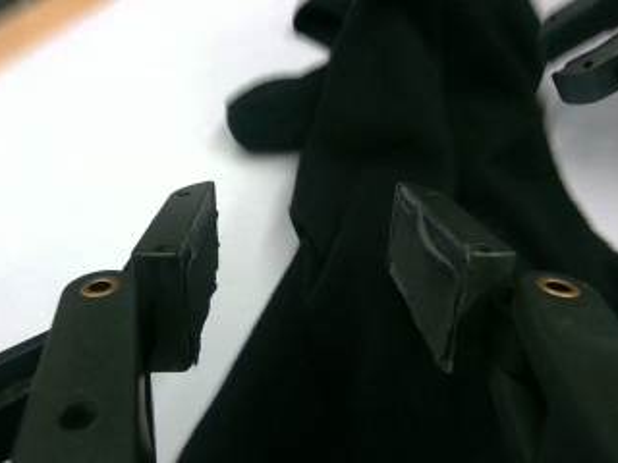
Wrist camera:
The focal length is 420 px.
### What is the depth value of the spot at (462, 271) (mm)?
About 76 mm from the camera.

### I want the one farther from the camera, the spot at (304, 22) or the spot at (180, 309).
It's the spot at (304, 22).

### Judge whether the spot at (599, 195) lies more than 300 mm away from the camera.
No.

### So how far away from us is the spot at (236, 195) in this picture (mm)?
Roughly 186 mm.

